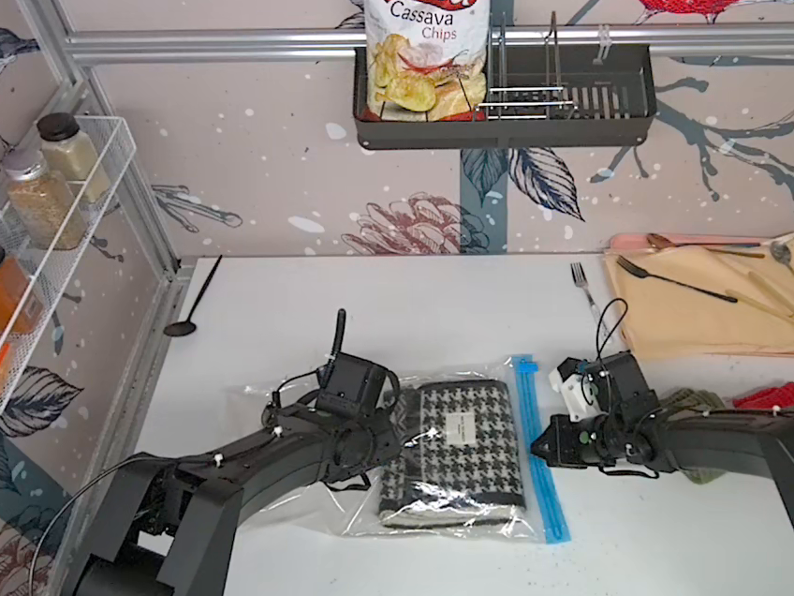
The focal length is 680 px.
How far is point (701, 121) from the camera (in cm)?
111.0
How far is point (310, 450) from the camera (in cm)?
64.6
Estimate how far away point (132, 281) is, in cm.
118.6
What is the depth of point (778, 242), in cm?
123.6
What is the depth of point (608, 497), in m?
0.929
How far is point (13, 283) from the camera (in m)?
0.704
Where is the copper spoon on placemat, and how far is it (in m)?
(656, 242), 1.242 m
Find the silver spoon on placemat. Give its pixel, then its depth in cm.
(781, 251), 122.9 cm
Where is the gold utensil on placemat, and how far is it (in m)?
(786, 309), 1.152 m
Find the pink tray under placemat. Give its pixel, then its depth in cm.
(617, 246), 125.4 cm
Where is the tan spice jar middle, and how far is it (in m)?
(45, 202), 0.761 m
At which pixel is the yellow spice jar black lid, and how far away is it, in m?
(65, 149), 0.820 m
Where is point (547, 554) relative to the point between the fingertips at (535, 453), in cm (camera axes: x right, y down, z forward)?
0.4, 11.1, -10.1
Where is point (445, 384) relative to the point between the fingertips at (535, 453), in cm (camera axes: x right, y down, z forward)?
-13.1, -9.5, 3.6
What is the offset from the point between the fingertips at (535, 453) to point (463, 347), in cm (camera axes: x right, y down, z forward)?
-10.2, -14.8, 10.9
